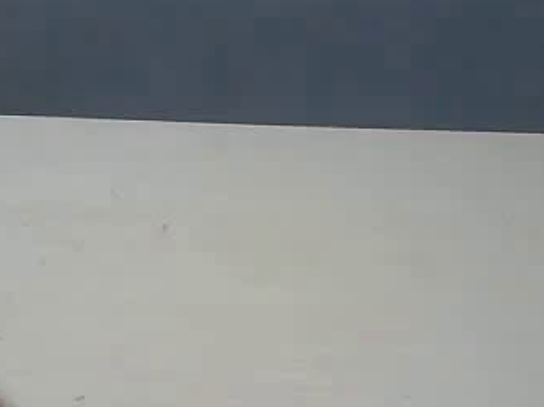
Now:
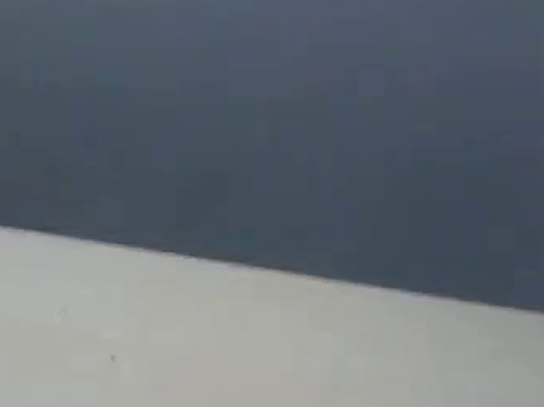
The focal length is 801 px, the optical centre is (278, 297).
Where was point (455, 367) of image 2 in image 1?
[521, 193]
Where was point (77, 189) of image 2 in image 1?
[109, 67]
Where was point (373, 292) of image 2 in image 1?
[427, 129]
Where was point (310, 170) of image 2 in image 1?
[348, 12]
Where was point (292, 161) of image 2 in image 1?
[328, 5]
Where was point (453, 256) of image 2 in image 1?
[512, 87]
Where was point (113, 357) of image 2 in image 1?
[164, 223]
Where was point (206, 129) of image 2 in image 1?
out of view
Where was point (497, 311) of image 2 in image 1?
out of view
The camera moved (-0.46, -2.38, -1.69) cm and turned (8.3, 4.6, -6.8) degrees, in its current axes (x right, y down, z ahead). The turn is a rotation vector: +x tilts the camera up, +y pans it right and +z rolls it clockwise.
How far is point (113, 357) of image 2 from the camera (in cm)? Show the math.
In image 1: (164, 223)
Lens distortion: small
Without the rotation = (164, 223) rotated by (-8.3, -4.6, 6.8) degrees = (101, 322)
Shift in y = 322 − 357 = -35 px
Pixels from centre = 322 − 297 = 25 px
Depth = (focal length × move down − pixels from centre × move ahead) ÷ shift = (801 × (-2.38) − 25 × (-1.69)) ÷ (-35) = (-1906.38 − (-42.25)) ÷ (-35) = -1864.13 ÷ (-35) = 53.3 cm
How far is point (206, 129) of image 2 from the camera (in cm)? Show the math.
In image 1: out of view, so can't triangulate
Depth by eye ≈ 86.7 cm
